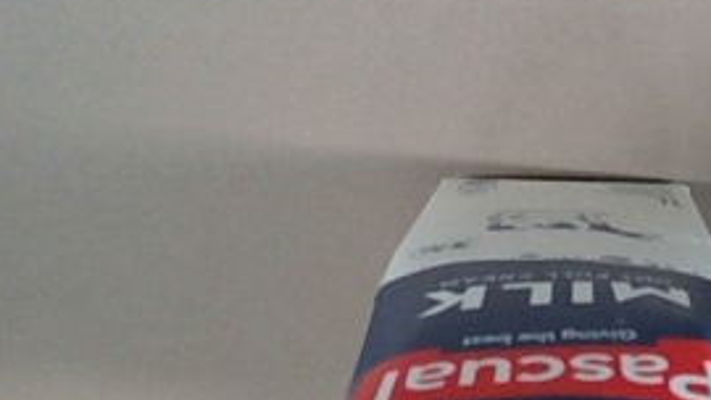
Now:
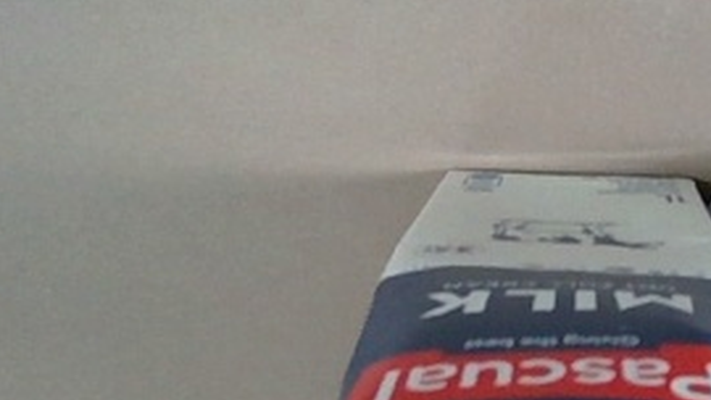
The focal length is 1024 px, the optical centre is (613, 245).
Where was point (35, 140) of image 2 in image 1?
[216, 26]
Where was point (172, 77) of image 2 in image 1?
out of view
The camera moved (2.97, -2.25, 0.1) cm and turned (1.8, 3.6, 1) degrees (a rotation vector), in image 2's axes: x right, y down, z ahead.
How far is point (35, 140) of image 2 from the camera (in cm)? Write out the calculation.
Same point in image 1: (216, 26)
Lens distortion: small
With the camera's turn undone = (216, 26) rotated by (-1.8, -3.6, -1) degrees = (139, 62)
Shift in x = 139 - 35 = 104 px
Pixels from centre = 139 - 613 = -474 px
Depth = (focal length * move right - pixels from centre * move ahead) / shift = (1024 * 2.97 - (-474) * 0.1) / 104 = (3041.28 - (-47.4)) / 104 = 3088.68 / 104 = 29.7 cm
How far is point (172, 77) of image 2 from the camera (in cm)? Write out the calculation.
Same point in image 1: out of view, so can't triangulate
Estimated depth ≈ 28.6 cm
